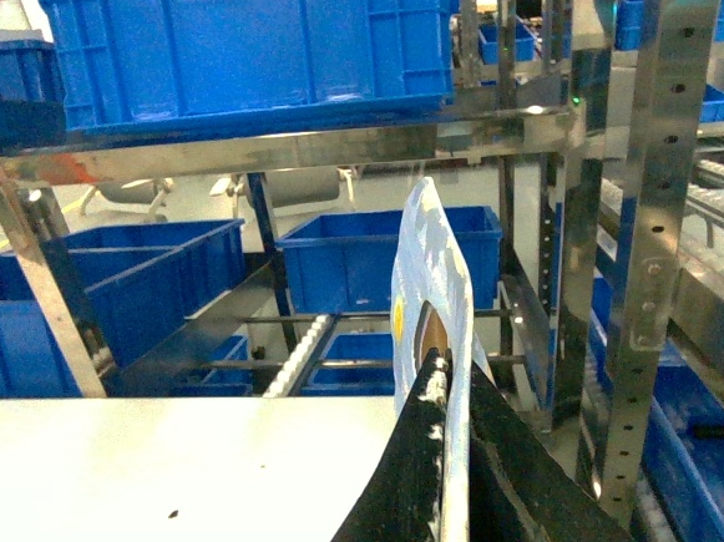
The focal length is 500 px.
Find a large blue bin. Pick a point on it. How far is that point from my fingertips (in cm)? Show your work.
Where the fingertips would meet: pixel (445, 366), depth: about 10.0 cm
Large blue bin: pixel (195, 36), depth: about 50.3 cm
Ahead = object depth - fingertip depth = 50.3 - 10.0 = 40.3 cm
Right of the fingertips: about -21.7 cm
Down from the fingertips: about -24.1 cm
Total distance = sqrt(ahead^2 + right^2 + down^2) = sqrt(40.3^2 + (-21.7)^2 + (-24.1)^2) = 51.7 cm
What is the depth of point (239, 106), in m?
0.518
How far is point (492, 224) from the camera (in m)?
1.099
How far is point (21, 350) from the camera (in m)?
0.769
